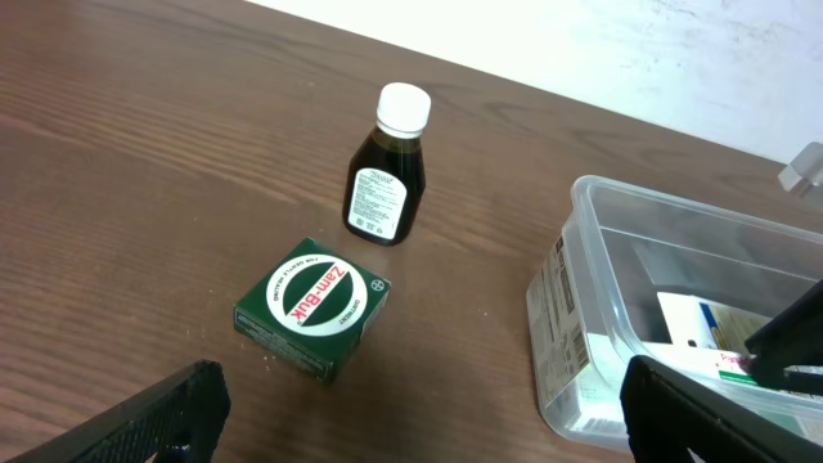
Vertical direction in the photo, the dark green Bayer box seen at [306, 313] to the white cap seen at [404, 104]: up.
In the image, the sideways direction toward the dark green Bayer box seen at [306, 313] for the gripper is left.
